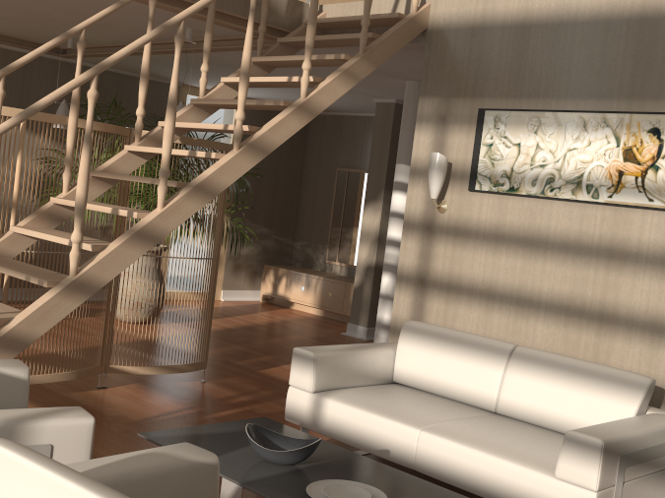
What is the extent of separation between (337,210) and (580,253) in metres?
6.09

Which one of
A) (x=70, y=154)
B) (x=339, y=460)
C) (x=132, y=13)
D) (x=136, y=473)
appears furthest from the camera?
(x=132, y=13)

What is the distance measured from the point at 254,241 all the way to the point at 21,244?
233 inches

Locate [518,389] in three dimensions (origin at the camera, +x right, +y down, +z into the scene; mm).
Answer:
(919, 692, 4294)

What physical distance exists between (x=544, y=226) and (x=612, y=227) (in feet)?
1.32

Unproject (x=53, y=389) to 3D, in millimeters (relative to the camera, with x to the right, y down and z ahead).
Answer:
(-1699, 856, 5385)

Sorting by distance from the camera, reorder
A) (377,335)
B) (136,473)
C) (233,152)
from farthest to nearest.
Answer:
(377,335), (233,152), (136,473)

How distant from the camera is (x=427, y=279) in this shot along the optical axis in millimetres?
5348

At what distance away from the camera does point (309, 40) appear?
477cm

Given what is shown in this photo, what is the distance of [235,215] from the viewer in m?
10.4

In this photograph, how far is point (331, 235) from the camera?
10.6 meters

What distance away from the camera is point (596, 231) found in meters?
4.57

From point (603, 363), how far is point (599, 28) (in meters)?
1.78

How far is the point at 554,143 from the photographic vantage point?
15.6 ft

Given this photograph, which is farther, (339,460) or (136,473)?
(339,460)

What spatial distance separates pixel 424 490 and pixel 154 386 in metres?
2.85

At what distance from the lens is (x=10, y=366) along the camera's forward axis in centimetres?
339

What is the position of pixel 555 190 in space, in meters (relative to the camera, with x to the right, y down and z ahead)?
(1.22, -0.32, 4.73)

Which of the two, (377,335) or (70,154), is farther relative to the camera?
(377,335)

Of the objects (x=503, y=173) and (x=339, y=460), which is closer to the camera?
(x=339, y=460)

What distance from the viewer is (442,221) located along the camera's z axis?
17.3 ft

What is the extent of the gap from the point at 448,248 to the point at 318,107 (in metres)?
1.17

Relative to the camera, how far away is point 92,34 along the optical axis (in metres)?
7.37
